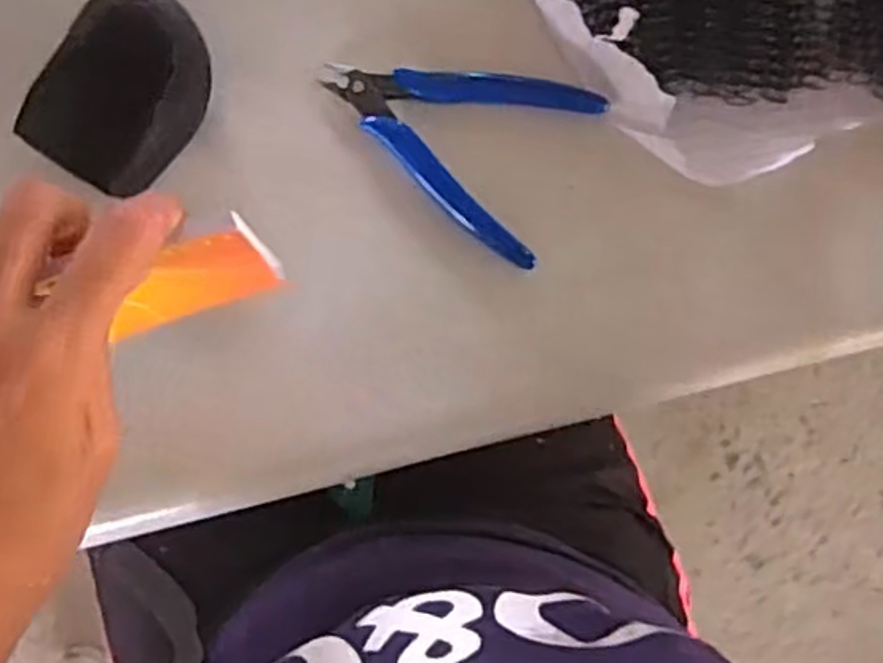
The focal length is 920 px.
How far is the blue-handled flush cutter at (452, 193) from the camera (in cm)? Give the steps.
Edge pixels: (321, 80), (609, 102)
Physical size parallel to the image plane ~ 13.0 cm
Size in the image = sqrt((609 - 321)**2 + (102 - 80)**2) = 289 px
Depth = focal length * physical size / size in the image = 920 * 13.0 / 289 = 41.4 cm
